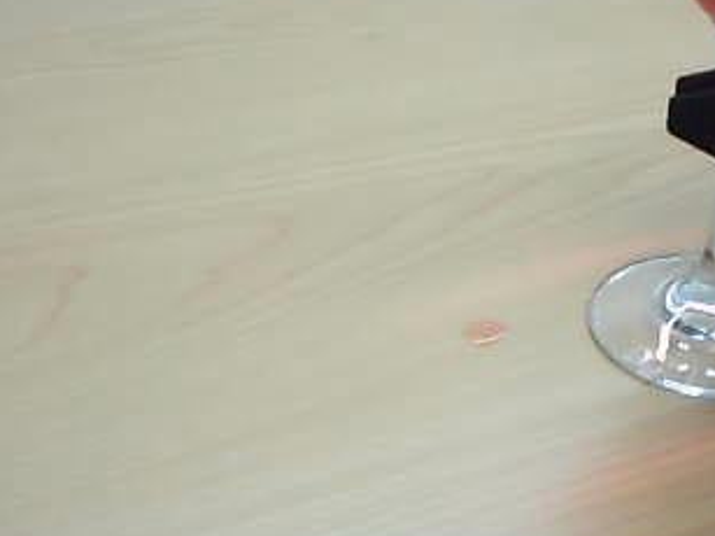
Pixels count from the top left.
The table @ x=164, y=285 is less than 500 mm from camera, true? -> Yes.
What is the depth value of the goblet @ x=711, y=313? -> 32.7 cm.
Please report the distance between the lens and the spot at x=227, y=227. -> 38.3 cm.
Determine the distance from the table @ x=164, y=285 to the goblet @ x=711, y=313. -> 17.7 cm.
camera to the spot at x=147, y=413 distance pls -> 30.2 cm.
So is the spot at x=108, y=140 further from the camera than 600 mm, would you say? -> No.
